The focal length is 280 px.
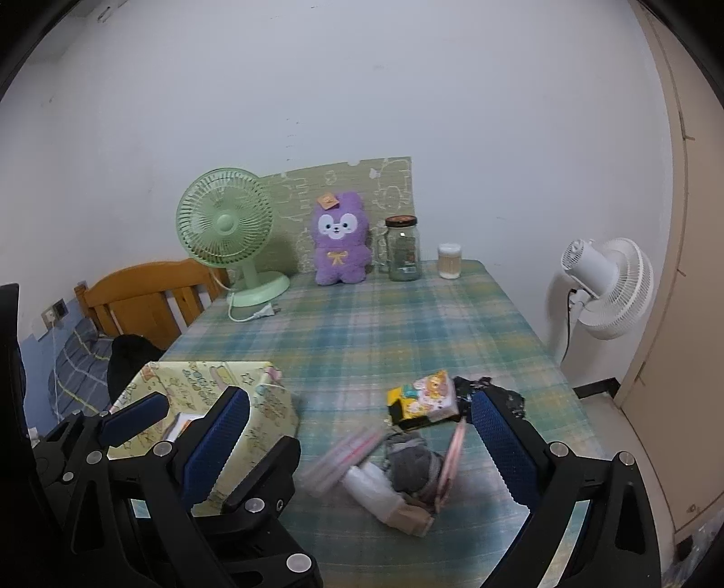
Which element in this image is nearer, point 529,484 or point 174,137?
point 529,484

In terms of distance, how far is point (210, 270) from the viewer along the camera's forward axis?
73.3 centimetres

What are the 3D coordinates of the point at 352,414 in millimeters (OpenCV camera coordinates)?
(-8, 124, 321)

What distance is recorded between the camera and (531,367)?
0.336 m

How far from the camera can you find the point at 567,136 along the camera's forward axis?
0.493 metres

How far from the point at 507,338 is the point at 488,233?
1.263 feet

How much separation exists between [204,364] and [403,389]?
0.227 metres

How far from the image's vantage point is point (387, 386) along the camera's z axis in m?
0.356

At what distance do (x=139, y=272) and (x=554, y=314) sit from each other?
56.83 inches

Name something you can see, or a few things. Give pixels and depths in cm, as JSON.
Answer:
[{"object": "white roll", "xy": [375, 488], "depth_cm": 21.5}, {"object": "yellow cartoon pack", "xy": [423, 398], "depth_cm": 28.0}, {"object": "plaid tablecloth", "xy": [385, 326], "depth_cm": 48.0}]

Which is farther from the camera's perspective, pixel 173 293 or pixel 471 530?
pixel 173 293

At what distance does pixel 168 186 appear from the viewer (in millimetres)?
640

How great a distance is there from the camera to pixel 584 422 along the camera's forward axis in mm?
233

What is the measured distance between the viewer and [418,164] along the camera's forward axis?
0.604 m

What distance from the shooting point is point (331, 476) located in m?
0.225

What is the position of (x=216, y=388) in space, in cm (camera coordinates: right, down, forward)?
(-16.6, 8.9, 28.5)

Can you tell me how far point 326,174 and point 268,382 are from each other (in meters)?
0.559

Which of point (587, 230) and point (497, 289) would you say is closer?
point (497, 289)
